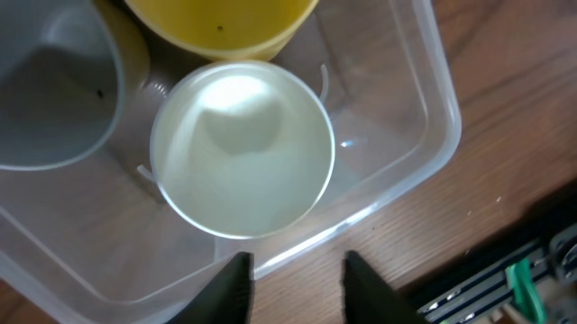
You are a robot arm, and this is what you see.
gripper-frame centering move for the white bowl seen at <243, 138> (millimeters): left by 20, up by 25
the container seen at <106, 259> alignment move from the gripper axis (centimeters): left by 13.7, down by 8.9
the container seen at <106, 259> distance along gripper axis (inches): 3.6
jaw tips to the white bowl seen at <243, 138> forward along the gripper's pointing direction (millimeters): 51
